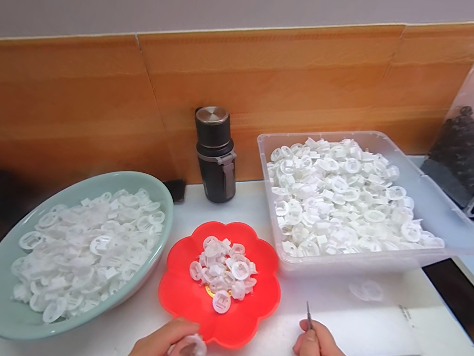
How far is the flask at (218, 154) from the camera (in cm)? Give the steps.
Endpoints: (207, 106), (225, 202)
Real size: about 21.5 cm
Size in the image = sqrt((225 - 207)^2 + (202 - 106)^2) = 98 px
Focal length: about 200 px
Distance from the camera = focal length * real size / size in the image = 200 * 21.5 / 98 = 43.9 cm
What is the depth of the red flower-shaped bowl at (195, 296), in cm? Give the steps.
Endpoints: (233, 222), (233, 349)
Real size: about 23.5 cm
Size in the image = 349 - 222 = 127 px
Distance from the camera = focal length * real size / size in the image = 200 * 23.5 / 127 = 37.0 cm
